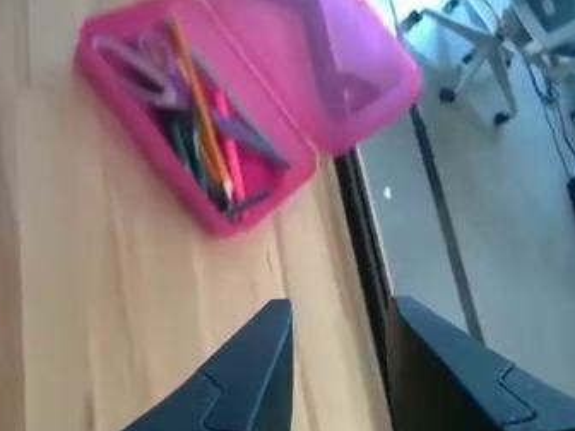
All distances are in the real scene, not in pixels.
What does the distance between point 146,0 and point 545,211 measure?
7.781 ft

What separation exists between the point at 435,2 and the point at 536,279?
1348mm

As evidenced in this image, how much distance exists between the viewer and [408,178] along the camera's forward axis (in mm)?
2001

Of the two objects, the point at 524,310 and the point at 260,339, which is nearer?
the point at 260,339

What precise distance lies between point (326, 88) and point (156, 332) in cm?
25.7

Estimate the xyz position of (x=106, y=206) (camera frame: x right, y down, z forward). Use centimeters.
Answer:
(-14.4, -0.7, 44.1)

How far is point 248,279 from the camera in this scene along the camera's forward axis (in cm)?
49.3

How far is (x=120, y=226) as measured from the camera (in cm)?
44.1

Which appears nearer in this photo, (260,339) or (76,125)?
(260,339)

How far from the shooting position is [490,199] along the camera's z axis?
89.17 inches

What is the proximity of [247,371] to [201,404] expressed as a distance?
0.010 m

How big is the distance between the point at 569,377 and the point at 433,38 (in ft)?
4.994

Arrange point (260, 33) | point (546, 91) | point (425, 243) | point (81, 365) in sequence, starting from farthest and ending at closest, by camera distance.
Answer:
point (546, 91)
point (425, 243)
point (260, 33)
point (81, 365)

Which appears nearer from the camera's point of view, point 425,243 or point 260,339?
point 260,339

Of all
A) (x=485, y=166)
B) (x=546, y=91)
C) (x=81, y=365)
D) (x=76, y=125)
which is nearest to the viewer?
(x=81, y=365)

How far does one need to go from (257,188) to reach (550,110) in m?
2.814

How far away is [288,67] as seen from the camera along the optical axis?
1.680 feet

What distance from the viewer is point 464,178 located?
7.261 feet

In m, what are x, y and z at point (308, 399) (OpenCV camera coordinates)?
(0.019, 0.161, 0.482)

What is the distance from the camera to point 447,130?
7.466 feet

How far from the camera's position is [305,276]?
20.88 inches

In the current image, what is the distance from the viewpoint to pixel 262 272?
0.505 meters

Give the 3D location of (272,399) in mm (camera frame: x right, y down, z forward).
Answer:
(-2, 24, 72)
